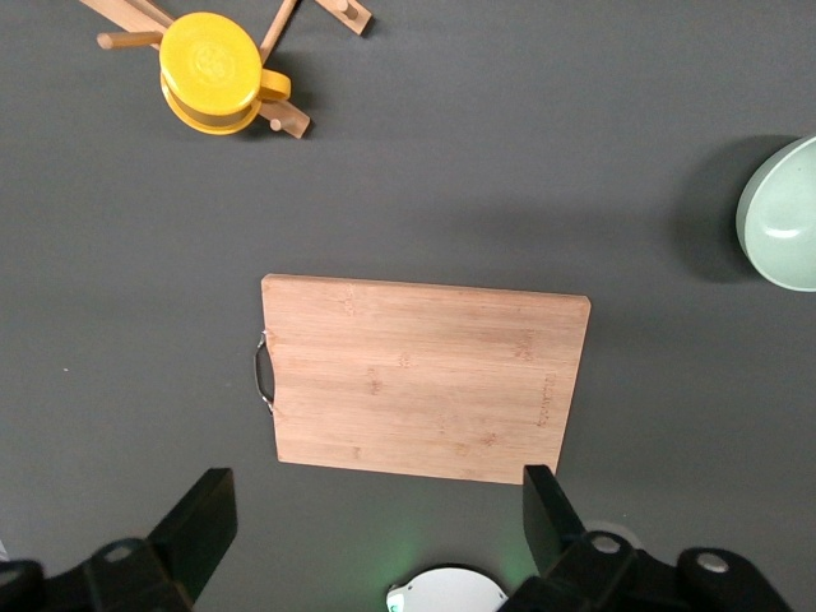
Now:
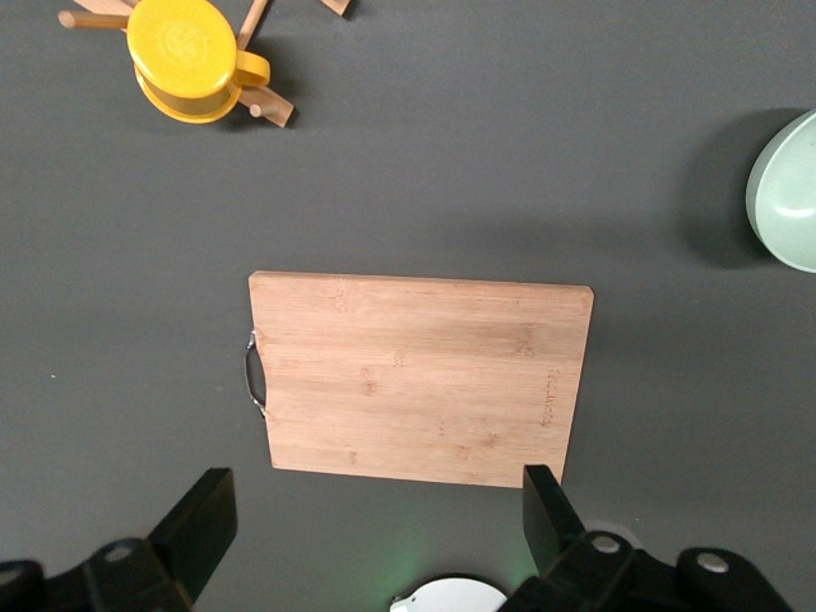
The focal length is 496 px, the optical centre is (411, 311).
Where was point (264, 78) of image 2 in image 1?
[285, 94]
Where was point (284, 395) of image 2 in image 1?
[292, 393]
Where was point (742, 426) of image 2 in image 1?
[726, 429]
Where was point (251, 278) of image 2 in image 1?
[264, 281]
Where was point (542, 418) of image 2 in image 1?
[538, 419]
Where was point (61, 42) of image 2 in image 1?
[86, 50]
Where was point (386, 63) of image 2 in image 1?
[401, 79]
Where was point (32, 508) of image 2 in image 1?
[42, 495]
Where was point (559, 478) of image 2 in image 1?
[555, 476]
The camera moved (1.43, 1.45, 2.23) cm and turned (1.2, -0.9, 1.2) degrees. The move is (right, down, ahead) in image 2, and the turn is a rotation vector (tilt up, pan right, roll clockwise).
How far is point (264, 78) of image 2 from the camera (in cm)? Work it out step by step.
Same point in image 1: (285, 94)
Lens distortion: small
Corrected for the turn = (285, 94) rotated by (-1.2, 0.9, -1.2) degrees = (290, 110)
Parallax in y = 110 − 78 = 32 px
Pixels from centre = 110 − 311 = -201 px
Depth = (focal length × move down − pixels from centre × move ahead) ÷ parallax = (496 × 1.45 − (-201) × 2.23) ÷ 32 = (719.2 − (-448.23)) ÷ 32 = 1167.43 ÷ 32 = 36.5 cm
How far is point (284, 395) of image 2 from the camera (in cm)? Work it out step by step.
Same point in image 1: (292, 393)
Lens distortion: small
Corrected for the turn = (292, 393) rotated by (-1.2, 0.9, -1.2) degrees = (302, 406)
Parallax in x = 302 − 284 = 18 px
Pixels from centre = 302 − 411 = -109 px
Depth = (focal length × move right − pixels from centre × move ahead) ÷ parallax = (496 × 1.43 − (-109) × 2.23) ÷ 18 = (709.28 − (-243.07)) ÷ 18 = 952.35 ÷ 18 = 52.9 cm
